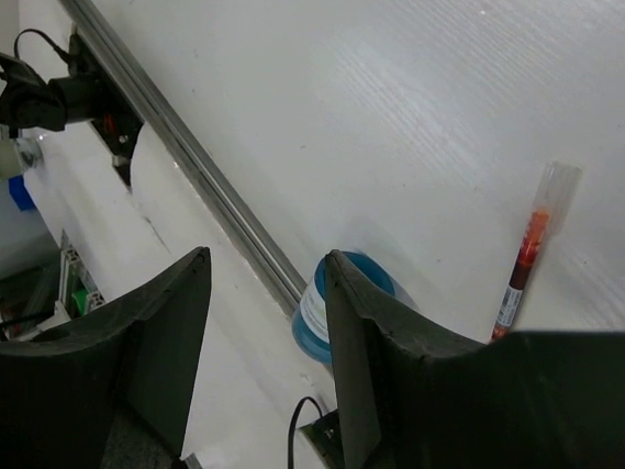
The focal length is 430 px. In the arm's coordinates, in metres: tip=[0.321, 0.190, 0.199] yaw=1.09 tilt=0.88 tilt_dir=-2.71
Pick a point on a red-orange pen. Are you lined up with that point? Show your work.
Red-orange pen: at (526, 255)
Going straight down, the gripper lands at: (476, 156)
Gap right in the picture ≈ 0.042 m
Gap up in the picture ≈ -0.053 m
Picture right, in the arm's axes = (cos(yaw), sin(yaw)) = (cos(1.09), sin(1.09)) = (0.462, 0.887)
Picture up, in the arm's axes = (-sin(yaw), cos(yaw)) = (-0.887, 0.462)
Move = gap right · picture right + gap up · picture up = 0.042 · (0.462, 0.887) + (-0.053) · (-0.887, 0.462) = (0.066, 0.013) m
New position = tip + move = (0.321, 0.190) + (0.066, 0.013) = (0.387, 0.203) m
Length of the move = √(0.066² + 0.013²) = 0.067 m
Lined up (within 0.02 m)? 0.067 ≥ 0.02, so no
